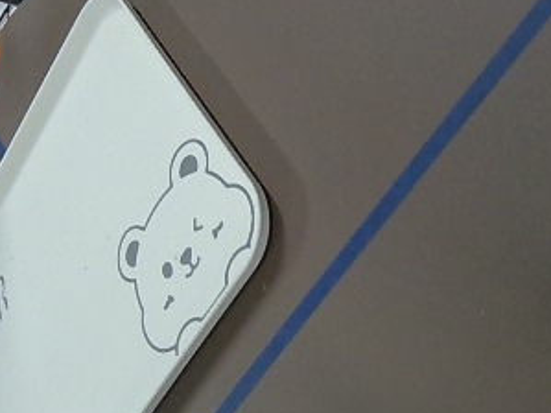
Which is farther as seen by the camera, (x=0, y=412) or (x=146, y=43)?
(x=0, y=412)

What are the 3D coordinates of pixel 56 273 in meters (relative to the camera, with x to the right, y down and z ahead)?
(-0.153, 0.047, 0.600)

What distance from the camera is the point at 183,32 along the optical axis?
1.750 feet

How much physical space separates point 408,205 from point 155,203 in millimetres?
193

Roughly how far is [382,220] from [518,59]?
9.5 centimetres

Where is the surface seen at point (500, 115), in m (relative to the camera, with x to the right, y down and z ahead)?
(0.095, -0.039, 0.357)

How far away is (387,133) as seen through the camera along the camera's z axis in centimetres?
40.1

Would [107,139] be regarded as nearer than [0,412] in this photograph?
Yes

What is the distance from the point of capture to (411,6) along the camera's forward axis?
1.320 ft

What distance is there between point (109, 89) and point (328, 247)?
239mm

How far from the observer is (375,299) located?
391mm

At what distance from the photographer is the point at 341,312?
0.404 meters

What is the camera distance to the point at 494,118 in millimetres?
359

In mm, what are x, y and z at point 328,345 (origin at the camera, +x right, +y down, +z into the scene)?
(26, 67, 407)

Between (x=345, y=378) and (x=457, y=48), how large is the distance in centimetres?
16.0

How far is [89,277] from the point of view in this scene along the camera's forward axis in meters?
0.568

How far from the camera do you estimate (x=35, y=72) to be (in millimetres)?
664

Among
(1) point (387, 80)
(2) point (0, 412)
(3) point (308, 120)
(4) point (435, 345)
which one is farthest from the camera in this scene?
(2) point (0, 412)

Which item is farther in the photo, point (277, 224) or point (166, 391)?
point (166, 391)

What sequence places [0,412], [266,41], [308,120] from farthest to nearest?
[0,412]
[266,41]
[308,120]

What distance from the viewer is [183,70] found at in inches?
20.77

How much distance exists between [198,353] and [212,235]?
2.63 inches

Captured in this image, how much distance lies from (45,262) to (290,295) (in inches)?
9.84
